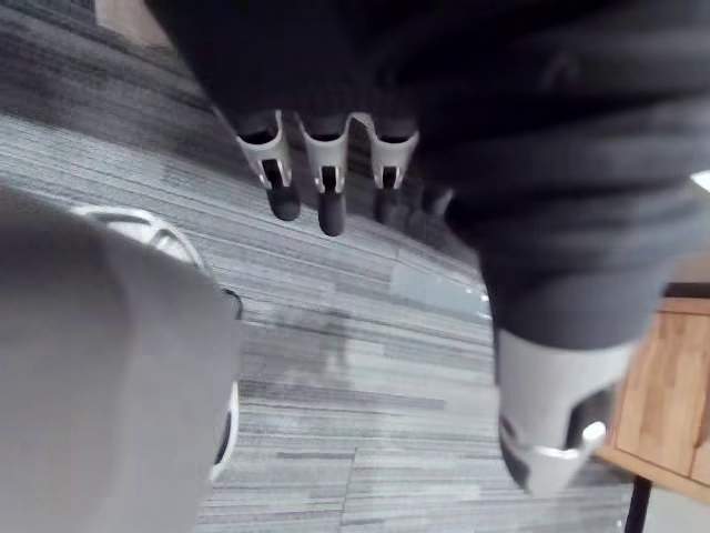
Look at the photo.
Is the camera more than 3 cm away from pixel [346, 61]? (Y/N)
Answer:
Y
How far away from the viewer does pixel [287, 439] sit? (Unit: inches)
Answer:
Approximately 23.1 in.
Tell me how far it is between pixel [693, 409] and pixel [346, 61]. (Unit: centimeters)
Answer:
~99.3 cm
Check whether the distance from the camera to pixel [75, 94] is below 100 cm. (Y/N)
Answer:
Y
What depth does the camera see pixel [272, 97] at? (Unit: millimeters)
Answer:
74 mm or so.
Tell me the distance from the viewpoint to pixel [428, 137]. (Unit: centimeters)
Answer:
The depth is 6.3 cm.
